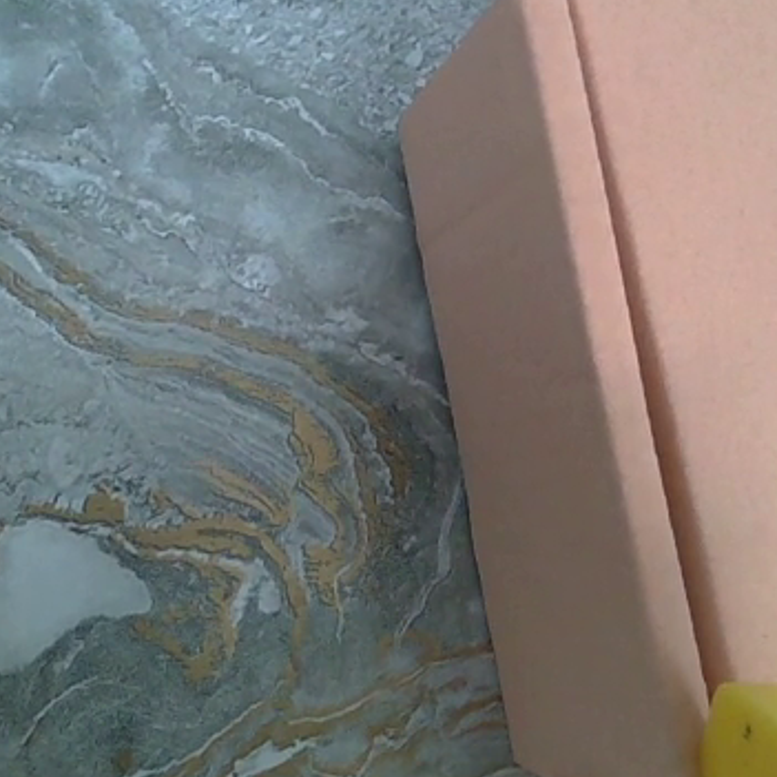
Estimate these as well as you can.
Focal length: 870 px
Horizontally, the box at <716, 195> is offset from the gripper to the right.
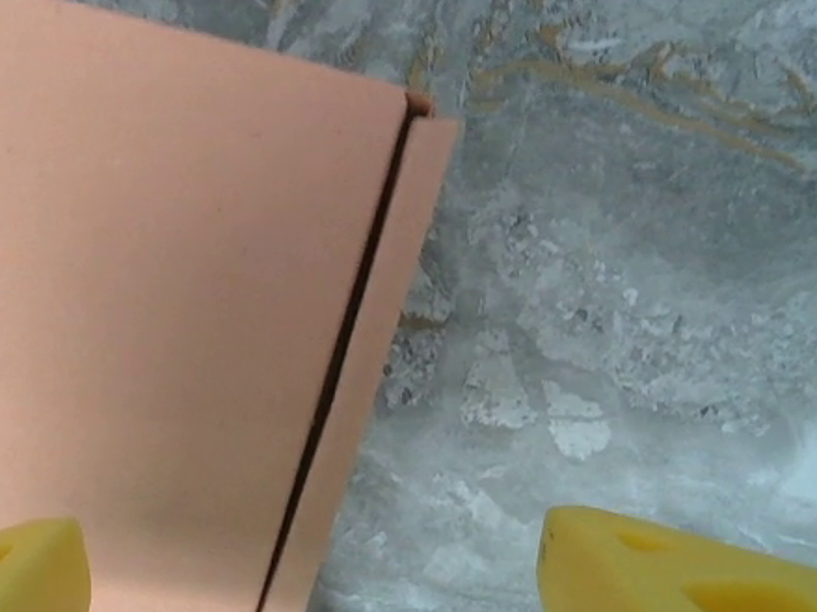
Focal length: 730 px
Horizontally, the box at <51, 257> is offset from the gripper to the left.
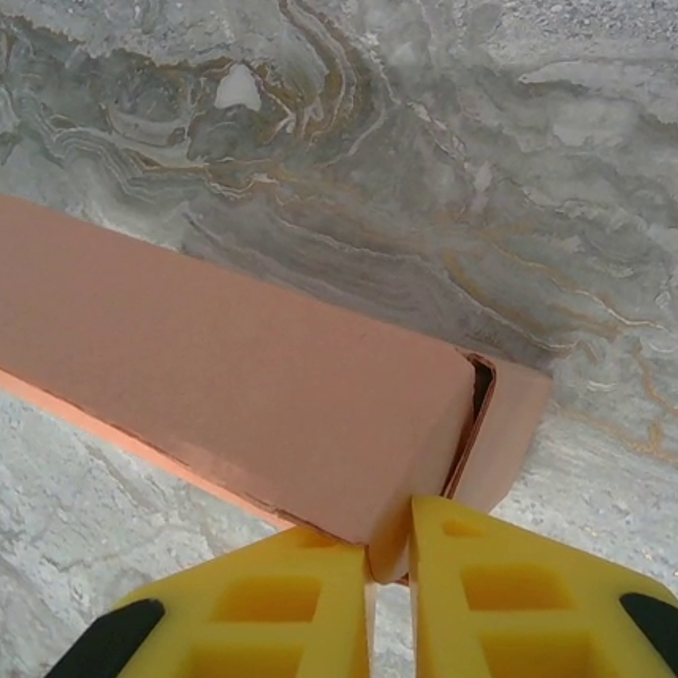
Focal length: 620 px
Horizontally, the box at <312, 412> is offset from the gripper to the left.
